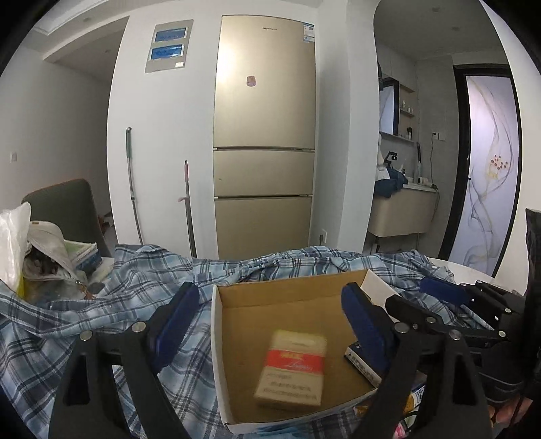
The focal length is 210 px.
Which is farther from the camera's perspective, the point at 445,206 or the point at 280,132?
the point at 445,206

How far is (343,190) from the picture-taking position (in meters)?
1.256

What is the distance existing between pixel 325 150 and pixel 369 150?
365 mm

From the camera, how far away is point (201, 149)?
135.7 cm

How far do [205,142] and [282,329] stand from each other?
1.417 meters

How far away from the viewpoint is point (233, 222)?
107.7cm

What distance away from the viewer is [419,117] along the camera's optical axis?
1556 millimetres

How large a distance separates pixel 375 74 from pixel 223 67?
3.239ft

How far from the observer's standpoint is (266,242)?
45.43 inches

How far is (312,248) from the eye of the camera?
38.1 cm

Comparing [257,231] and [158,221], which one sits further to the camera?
[158,221]

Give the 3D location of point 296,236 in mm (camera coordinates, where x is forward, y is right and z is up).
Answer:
(1180, 147, -51)

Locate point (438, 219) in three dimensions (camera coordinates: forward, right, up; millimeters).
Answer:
(1552, 1649, 82)

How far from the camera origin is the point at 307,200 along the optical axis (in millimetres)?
1114

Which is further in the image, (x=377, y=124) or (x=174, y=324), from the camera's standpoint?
(x=377, y=124)

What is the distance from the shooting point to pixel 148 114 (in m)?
1.171

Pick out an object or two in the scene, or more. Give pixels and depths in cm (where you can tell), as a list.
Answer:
- red-and-cream cigarette pack (291, 368): 16.0 cm
- plaid cloth (101, 304): 19.1 cm
- open cardboard box (287, 293): 28.4 cm
- white plastic bag (14, 243)

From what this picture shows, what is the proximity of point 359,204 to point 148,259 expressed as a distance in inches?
50.00
